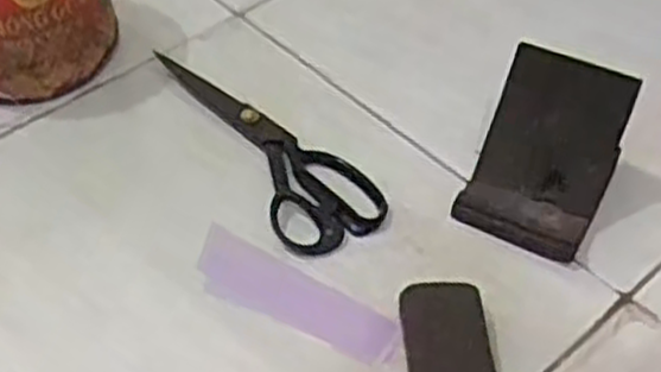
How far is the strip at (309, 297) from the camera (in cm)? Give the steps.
Endpoints: (201, 251), (390, 355)
Real size ≈ 13.8 cm
Apparent size = √((390 − 201)² + (355 − 251)²) = 216 px
Focal length ≈ 930 px
Distance = focal length × real size / apparent size = 930 × 13.8 / 216 = 59.4 cm
